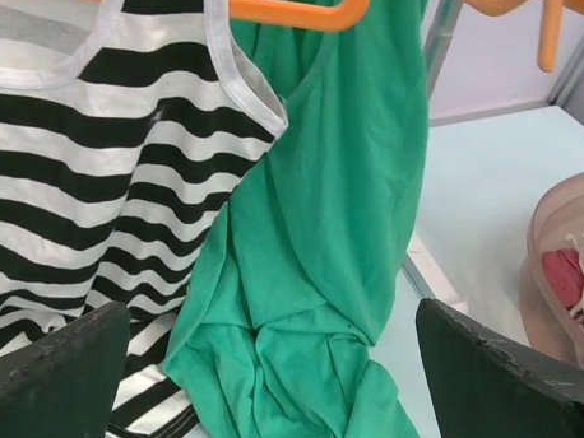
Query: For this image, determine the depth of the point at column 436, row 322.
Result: 132 millimetres
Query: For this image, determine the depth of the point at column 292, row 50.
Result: 371 millimetres
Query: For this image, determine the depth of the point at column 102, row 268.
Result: 414 millimetres
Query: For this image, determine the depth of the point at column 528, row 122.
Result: 893 millimetres
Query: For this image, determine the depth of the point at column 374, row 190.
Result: 419 millimetres
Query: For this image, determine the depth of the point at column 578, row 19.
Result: 864 millimetres
